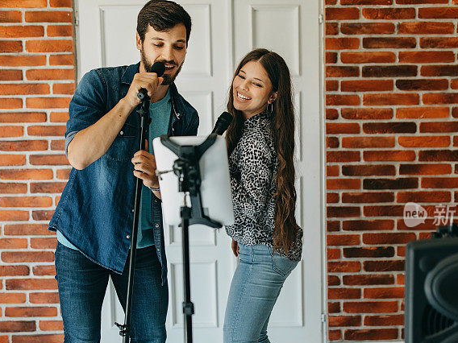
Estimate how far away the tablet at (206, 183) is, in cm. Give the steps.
Edges: (199, 136), (199, 224)
Actual size ≈ 21.6 cm
Apparent size = 224 - 136 = 88 px
Focal length ≈ 520 px
Depth = focal length * actual size / apparent size = 520 * 21.6 / 88 = 127.6 cm
